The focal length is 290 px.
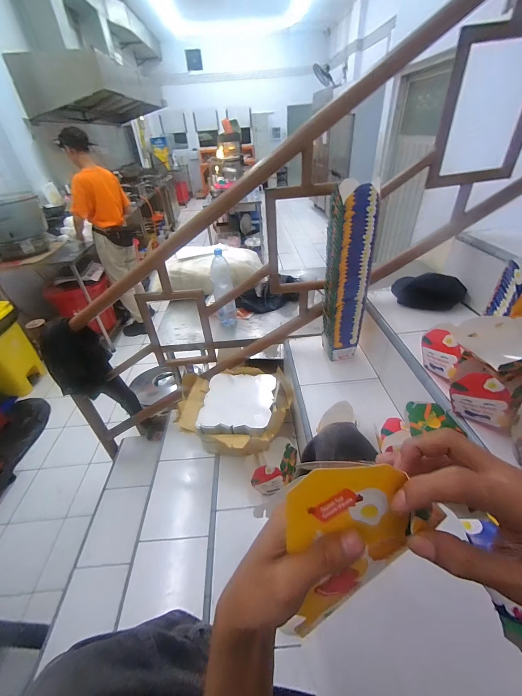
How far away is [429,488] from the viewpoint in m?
0.172

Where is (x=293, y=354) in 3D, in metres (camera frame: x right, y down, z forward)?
(0.124, 0.025, 1.100)

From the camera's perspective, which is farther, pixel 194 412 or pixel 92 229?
pixel 92 229

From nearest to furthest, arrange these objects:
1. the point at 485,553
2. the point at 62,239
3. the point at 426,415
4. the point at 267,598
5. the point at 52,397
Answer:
the point at 485,553, the point at 267,598, the point at 426,415, the point at 52,397, the point at 62,239

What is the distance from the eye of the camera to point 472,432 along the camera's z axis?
1.919 ft

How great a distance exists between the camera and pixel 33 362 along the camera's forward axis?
6.615 feet

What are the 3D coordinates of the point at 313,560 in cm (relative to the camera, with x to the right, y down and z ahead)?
(3.4, 14.0, 18.8)

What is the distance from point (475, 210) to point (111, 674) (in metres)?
1.235

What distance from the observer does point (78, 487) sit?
162.1 cm

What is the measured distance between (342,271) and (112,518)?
4.397 ft

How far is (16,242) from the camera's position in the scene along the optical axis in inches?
76.98

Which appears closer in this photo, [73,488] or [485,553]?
[485,553]

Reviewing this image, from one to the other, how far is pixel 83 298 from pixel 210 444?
1.874m

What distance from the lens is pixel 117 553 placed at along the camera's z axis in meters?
1.189

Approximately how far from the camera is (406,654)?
342 millimetres

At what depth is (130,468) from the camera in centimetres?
148.2

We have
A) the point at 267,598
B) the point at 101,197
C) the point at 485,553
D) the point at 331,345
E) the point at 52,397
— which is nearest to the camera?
the point at 485,553

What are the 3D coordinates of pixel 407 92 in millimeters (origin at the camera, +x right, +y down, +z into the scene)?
(920, -1605, 1795)

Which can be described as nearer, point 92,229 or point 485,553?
point 485,553

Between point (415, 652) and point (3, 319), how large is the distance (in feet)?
8.367

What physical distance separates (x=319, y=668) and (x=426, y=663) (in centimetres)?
12.8

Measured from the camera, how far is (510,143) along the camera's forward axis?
2.542 ft

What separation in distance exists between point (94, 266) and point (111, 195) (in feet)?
1.820
